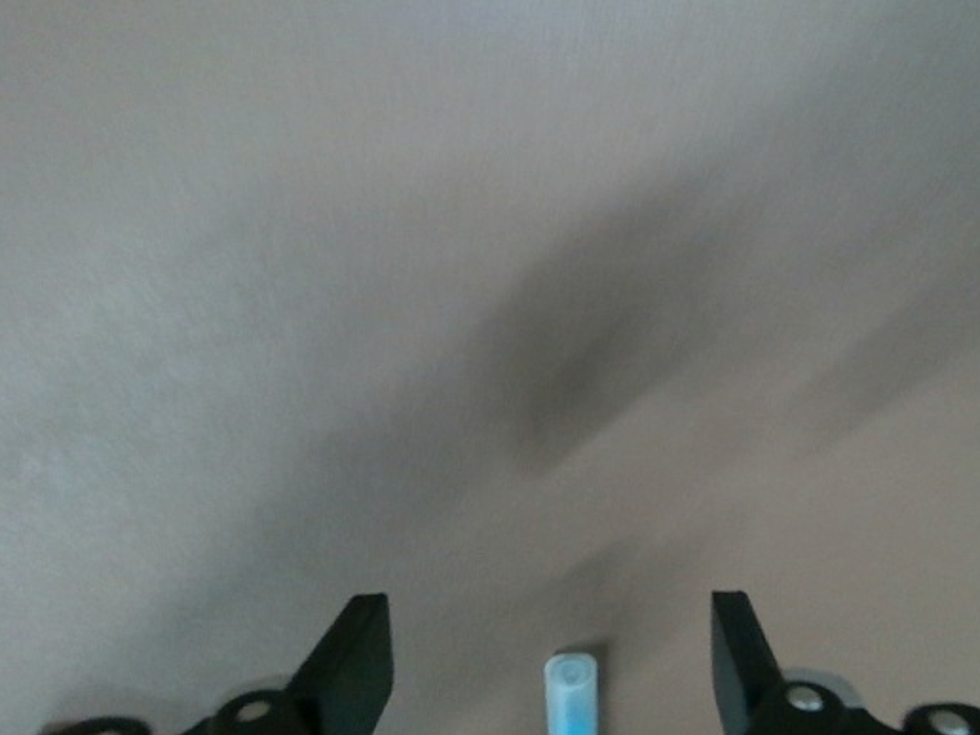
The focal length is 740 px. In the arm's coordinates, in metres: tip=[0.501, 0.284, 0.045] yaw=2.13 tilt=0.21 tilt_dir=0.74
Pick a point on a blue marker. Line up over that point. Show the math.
Blue marker: pixel (570, 673)
Where the gripper would land: (552, 505)
Offset right in the image ≈ 0.004 m
Offset up in the image ≈ -0.057 m
Image right, in the arm's axes = (cos(yaw), sin(yaw)) = (cos(2.13), sin(2.13)) = (-0.531, 0.848)
Image up, in the arm's axes = (-sin(yaw), cos(yaw)) = (-0.848, -0.531)
Move = offset right * image right + offset up * image up = 0.004 * (-0.531, 0.848) + (-0.057) * (-0.848, -0.531) = (0.046, 0.034) m
New position = tip + move = (0.501, 0.284) + (0.046, 0.034) = (0.547, 0.318) m
Length of the move = sqrt(0.046^2 + 0.034^2) = 0.057 m
Lined up before moving (within 0.02 m)? 0.057 >= 0.02, so no
